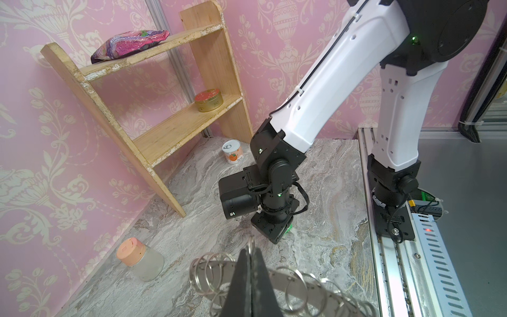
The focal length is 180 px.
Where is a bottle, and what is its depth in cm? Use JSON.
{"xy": [136, 254], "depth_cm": 41.5}
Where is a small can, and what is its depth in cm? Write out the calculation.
Position in the image: (231, 148)
Edge pixels: (229, 140), (237, 162)
Apparent size = √((237 − 229)² + (162 − 140)²) = 23 px
True size ≈ 9.1 cm
Distance = focal length × true size ÷ apparent size = 180 × 9.1 ÷ 23 = 71.2 cm
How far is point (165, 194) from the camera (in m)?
0.519
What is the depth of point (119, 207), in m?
0.601
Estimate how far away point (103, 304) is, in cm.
44.6
